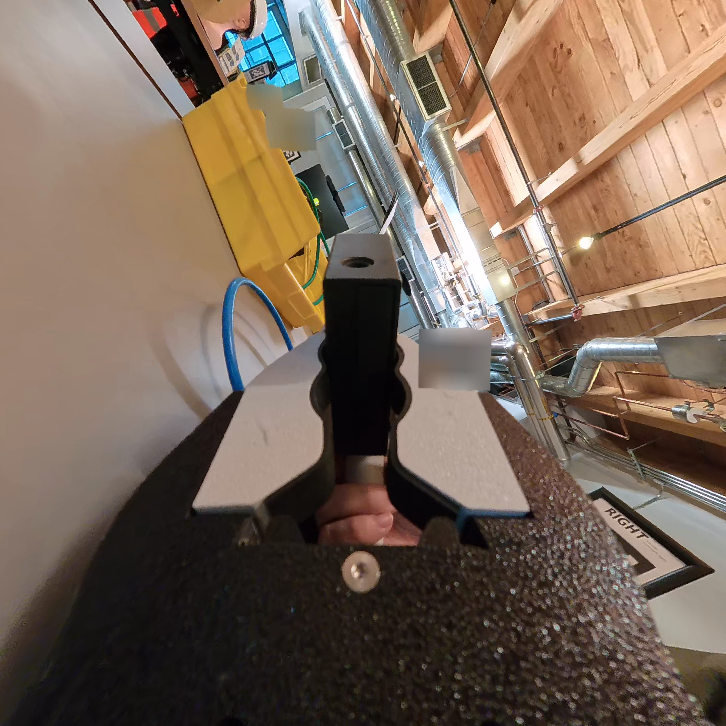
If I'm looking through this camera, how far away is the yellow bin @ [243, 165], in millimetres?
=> 373 mm
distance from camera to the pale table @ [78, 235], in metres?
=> 0.124 m
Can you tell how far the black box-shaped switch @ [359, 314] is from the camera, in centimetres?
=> 10.1 cm
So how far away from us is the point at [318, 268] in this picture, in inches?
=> 22.2 in
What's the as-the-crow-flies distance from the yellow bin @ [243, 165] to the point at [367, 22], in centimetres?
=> 514.0 cm
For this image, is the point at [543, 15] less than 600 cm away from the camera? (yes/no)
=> Yes
